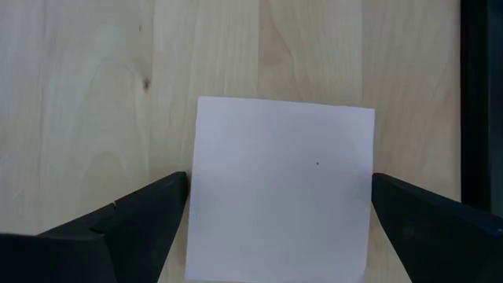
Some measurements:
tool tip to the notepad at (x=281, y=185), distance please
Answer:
Distance from the claw tips to the notepad at (x=281, y=185) is estimated at 0.013m.
